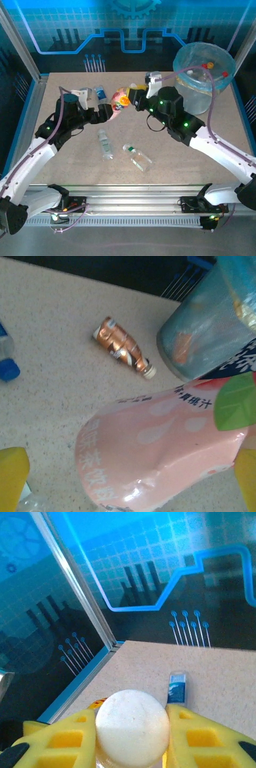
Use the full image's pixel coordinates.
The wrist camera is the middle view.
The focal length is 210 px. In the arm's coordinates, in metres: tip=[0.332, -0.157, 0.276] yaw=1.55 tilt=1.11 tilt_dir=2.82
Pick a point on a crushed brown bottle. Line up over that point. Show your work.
Crushed brown bottle: pixel (122, 347)
Where the gripper would land: (33, 493)
Offset right in the image ≈ 0.107 m
Offset up in the image ≈ 0.278 m
Image right, in the arm's axes = (cos(yaw), sin(yaw)) = (cos(1.55), sin(1.55)) = (0.021, 1.000)
Image up, in the arm's axes = (-sin(yaw), cos(yaw)) = (-1.000, 0.021)
Move = offset right × image right + offset up × image up = 0.107 × (0.021, 1.000) + 0.278 × (-1.000, 0.021) = (-0.276, 0.113) m
Goal = tip + move = (0.332, -0.157) + (-0.276, 0.113) = (0.056, -0.044) m
Length of the move = √((-0.276)² + 0.113²) = 0.298 m
Lined up to begin with (within 0.02 m)? 0.298 ≥ 0.02, so no
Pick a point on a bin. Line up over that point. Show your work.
Bin: pixel (207, 336)
Where the gripper would land: (33, 493)
Offset right in the image ≈ 0.252 m
Offset up in the image ≈ 0.295 m
Image right, in the arm's axes = (cos(yaw), sin(yaw)) = (cos(1.55), sin(1.55)) = (0.021, 1.000)
Image up, in the arm's axes = (-sin(yaw), cos(yaw)) = (-1.000, 0.021)
Move = offset right × image right + offset up × image up = 0.252 × (0.021, 1.000) + 0.295 × (-1.000, 0.021) = (-0.290, 0.258) m
Goal = tip + move = (0.332, -0.157) + (-0.290, 0.258) = (0.042, 0.101) m
Length of the move = √((-0.290)² + 0.258²) = 0.388 m
Lined up to begin with (within 0.02 m)? 0.388 ≥ 0.02, so no
